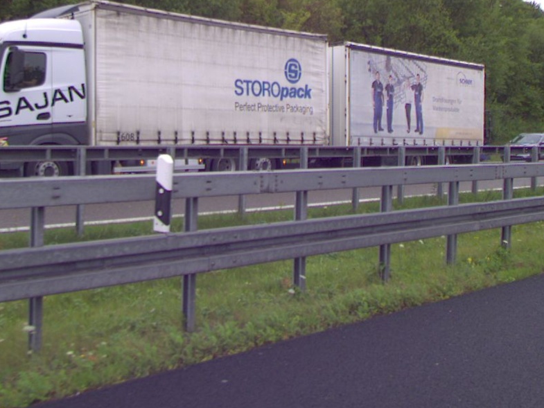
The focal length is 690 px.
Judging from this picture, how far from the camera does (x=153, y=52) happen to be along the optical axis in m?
15.6

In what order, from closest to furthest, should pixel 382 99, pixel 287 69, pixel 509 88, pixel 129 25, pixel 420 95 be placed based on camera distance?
pixel 129 25, pixel 287 69, pixel 382 99, pixel 420 95, pixel 509 88

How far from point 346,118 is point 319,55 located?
2.25 meters

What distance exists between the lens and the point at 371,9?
47.5 metres

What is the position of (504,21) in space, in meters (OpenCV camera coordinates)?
(17.47, -13.24, 51.61)

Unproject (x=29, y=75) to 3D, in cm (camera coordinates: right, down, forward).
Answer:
(-487, -248, 1338)

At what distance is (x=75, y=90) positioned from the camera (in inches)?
560

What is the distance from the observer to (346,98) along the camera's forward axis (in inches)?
820

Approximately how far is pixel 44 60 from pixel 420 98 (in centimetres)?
1343

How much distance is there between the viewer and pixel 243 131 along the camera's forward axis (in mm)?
17608

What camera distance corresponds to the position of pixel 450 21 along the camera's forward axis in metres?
48.1

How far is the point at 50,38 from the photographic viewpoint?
1382 cm

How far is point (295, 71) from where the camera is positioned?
1892 centimetres

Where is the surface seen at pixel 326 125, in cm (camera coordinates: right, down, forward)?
(157, -219, 1989)

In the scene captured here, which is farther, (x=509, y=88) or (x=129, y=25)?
(x=509, y=88)

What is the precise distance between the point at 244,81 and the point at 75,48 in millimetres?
4836

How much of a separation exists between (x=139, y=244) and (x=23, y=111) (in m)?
6.59

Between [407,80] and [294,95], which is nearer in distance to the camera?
[294,95]

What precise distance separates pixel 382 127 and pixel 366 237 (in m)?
15.6

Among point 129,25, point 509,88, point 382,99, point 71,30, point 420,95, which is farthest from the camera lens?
point 509,88

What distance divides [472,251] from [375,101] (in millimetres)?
12800

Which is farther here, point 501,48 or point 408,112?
point 501,48

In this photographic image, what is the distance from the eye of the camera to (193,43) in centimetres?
1634
